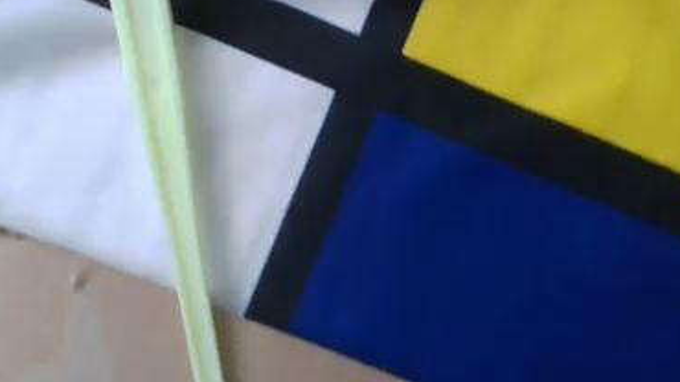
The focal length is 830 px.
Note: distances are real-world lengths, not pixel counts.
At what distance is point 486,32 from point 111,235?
193 mm

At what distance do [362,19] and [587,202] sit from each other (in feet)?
0.427

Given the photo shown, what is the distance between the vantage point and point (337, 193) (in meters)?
0.377

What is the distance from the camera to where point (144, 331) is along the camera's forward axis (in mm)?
374

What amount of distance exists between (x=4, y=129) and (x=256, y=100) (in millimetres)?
114

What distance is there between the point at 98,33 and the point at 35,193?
7.8 cm

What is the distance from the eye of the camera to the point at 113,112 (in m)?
0.374

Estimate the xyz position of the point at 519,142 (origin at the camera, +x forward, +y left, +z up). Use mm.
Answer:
(376, -81, 22)

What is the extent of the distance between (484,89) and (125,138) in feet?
0.535

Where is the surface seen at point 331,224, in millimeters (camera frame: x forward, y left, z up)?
(377, 4, -16)

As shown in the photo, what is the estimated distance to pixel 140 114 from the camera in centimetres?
36.6

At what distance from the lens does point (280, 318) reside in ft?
1.243

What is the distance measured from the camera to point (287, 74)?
0.374m

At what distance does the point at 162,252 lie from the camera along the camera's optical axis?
1.238 ft

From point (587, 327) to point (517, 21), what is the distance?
0.465 feet

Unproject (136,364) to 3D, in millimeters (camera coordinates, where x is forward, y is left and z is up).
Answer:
(375, 92, -79)

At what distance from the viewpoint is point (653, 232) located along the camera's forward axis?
37.7 centimetres

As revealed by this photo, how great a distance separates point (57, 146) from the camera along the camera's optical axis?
0.374 metres
